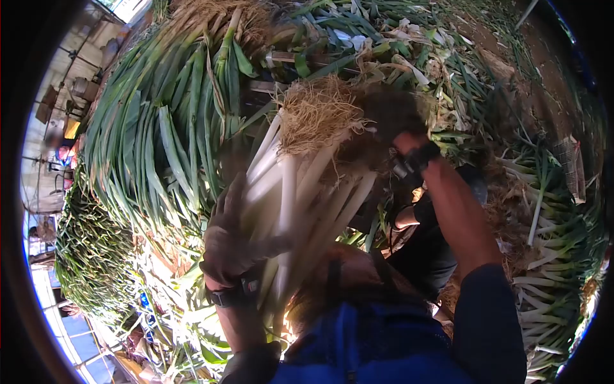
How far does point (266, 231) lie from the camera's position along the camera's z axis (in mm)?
299

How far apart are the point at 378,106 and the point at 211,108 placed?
47.7 cm

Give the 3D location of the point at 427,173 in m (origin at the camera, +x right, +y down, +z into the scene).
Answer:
(0.156, -0.031, 0.255)

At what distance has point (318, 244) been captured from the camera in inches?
13.41

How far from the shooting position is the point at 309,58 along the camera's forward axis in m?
0.583

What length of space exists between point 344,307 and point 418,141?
26.4 centimetres

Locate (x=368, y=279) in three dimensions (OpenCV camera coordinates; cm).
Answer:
(10.5, 18.4, 38.6)

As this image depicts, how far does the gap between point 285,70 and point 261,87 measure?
0.236 m

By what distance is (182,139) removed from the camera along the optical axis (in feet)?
1.486

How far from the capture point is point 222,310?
0.239 meters

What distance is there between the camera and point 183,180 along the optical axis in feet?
1.509

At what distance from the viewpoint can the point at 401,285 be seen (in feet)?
1.235

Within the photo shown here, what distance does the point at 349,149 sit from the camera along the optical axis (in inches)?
11.77

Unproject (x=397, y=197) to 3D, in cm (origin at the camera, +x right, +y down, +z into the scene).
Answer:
(30.3, 1.0, 72.7)

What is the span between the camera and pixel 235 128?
0.556m
